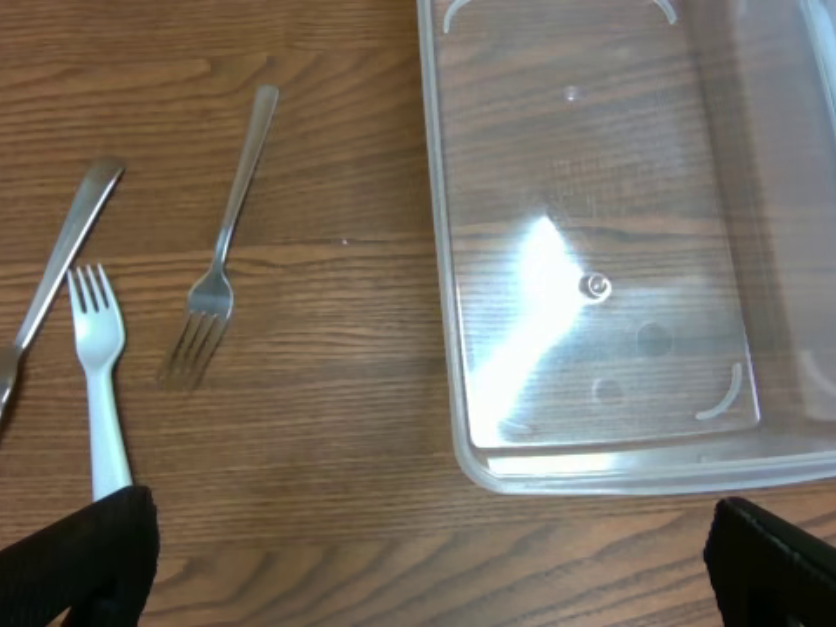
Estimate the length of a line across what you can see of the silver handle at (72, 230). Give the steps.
Real span ≈ 10.9 cm
Edges: (17, 332), (113, 156)
Span in the image = sqrt((113 - 17)^2 + (332 - 156)^2) = 200 px
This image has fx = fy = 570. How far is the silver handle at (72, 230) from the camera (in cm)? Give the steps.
Distance = focal length * real span / span in the image = 570 * 10.9 / 200 = 31.1 cm
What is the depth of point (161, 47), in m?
0.339
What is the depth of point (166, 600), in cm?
27.3
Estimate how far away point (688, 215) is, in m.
0.325
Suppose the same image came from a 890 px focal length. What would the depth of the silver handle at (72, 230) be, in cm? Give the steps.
Distance = focal length * real span / span in the image = 890 * 10.9 / 200 = 48.5 cm
